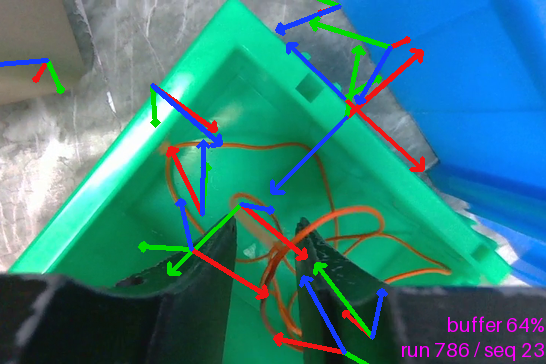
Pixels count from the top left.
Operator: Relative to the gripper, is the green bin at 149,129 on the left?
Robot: Yes
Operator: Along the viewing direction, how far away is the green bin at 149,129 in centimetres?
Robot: About 9.9 cm
